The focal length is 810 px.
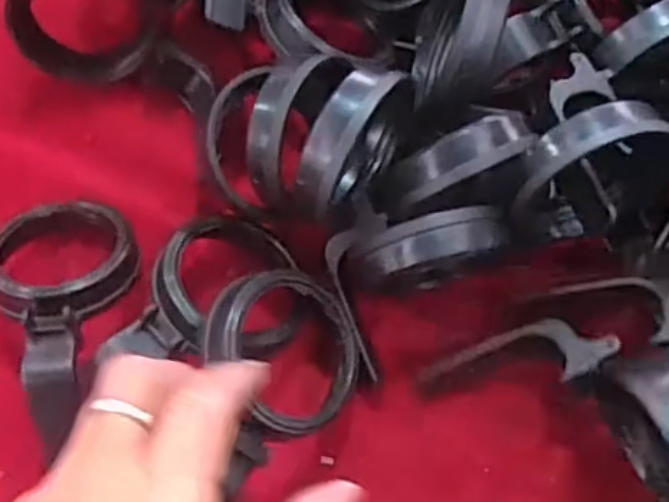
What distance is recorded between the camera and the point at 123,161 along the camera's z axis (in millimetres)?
417

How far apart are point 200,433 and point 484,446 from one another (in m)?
0.18

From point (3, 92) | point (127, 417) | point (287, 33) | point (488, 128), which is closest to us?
point (127, 417)

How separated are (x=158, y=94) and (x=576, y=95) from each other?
0.20 meters

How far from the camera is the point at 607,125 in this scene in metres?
0.33

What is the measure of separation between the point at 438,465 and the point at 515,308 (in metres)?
0.08

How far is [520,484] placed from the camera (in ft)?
1.21

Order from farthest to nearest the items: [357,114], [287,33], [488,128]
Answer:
[287,33], [488,128], [357,114]

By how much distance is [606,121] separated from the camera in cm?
32.7

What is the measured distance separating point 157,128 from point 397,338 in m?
0.17

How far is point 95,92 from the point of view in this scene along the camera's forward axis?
414mm

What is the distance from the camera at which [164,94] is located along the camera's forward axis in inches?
16.26

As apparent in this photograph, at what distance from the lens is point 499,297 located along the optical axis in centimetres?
37.7

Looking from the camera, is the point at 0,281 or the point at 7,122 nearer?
the point at 0,281

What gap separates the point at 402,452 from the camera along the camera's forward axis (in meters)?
0.37

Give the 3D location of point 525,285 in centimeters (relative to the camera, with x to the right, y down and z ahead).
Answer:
(8.7, 1.6, 37.6)

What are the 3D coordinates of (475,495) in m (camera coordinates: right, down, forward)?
(0.063, 0.110, 0.368)

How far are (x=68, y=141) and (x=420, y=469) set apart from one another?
0.24m

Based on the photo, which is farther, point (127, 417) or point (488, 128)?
point (488, 128)

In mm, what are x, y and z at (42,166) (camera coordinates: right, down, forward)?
(-153, -44, 413)

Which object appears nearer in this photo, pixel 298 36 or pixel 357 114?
pixel 357 114

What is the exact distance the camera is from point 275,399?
37.6cm

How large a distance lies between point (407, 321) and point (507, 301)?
46 millimetres
